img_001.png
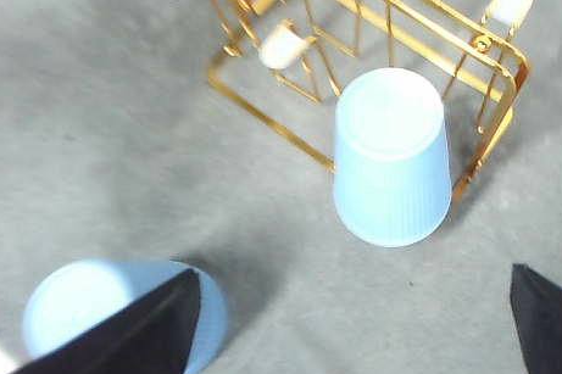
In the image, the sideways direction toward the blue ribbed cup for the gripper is right.
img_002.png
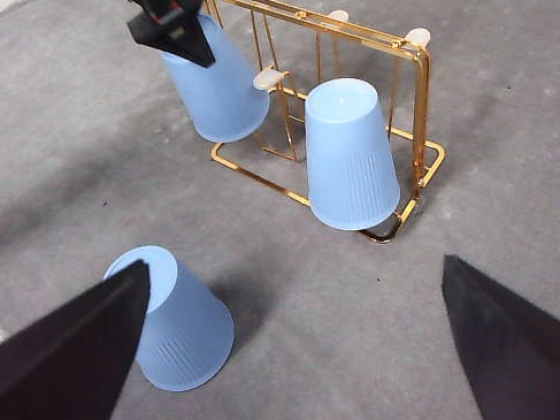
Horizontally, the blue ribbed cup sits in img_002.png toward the left.
